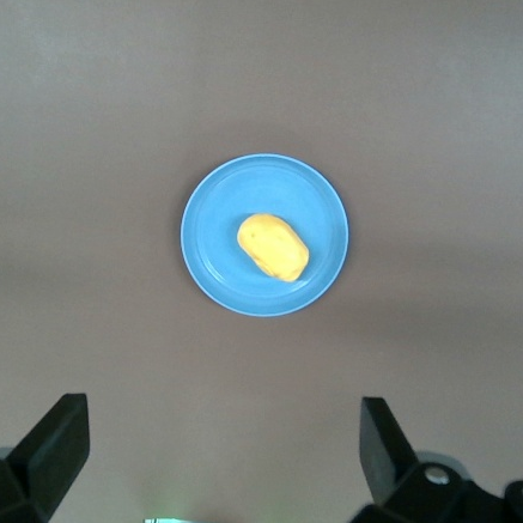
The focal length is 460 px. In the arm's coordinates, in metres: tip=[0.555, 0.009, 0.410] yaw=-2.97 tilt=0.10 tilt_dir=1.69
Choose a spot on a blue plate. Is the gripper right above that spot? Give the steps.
Blue plate: pixel (273, 183)
Going straight down, the gripper lands at: (247, 221)
Offset right in the picture ≈ 0.032 m
Offset up in the picture ≈ 0.041 m
Picture right, in the arm's axes = (cos(yaw), sin(yaw)) = (cos(-2.97), sin(-2.97)) = (-0.985, -0.171)
Picture up, in the arm's axes = (-sin(yaw), cos(yaw)) = (0.171, -0.985)
Move = offset right * picture right + offset up * picture up = 0.032 * (-0.985, -0.171) + 0.041 * (0.171, -0.985) = (-0.025, -0.046) m
New position = tip + move = (0.555, 0.009) + (-0.025, -0.046) = (0.530, -0.037) m
Distance to move = sqrt((-0.025)^2 + (-0.046)^2) = 0.052 m
Lined up (within 0.02 m)? 0.052 >= 0.02, so no
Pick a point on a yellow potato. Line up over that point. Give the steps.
Yellow potato: pixel (268, 237)
Going straight down, the gripper lands at: (247, 221)
Offset right in the picture ≈ 0.024 m
Offset up in the picture ≈ -0.016 m
Picture right, in the arm's axes = (cos(yaw), sin(yaw)) = (cos(-2.97), sin(-2.97)) = (-0.985, -0.171)
Picture up, in the arm's axes = (-sin(yaw), cos(yaw)) = (0.171, -0.985)
Move = offset right * picture right + offset up * picture up = 0.024 * (-0.985, -0.171) + (-0.016) * (0.171, -0.985) = (-0.026, 0.012) m
New position = tip + move = (0.555, 0.009) + (-0.026, 0.012) = (0.529, 0.021) m
Distance to move = sqrt((-0.026)^2 + 0.012^2) = 0.029 m
Lined up before moving (within 0.02 m)? 0.029 >= 0.02, so no
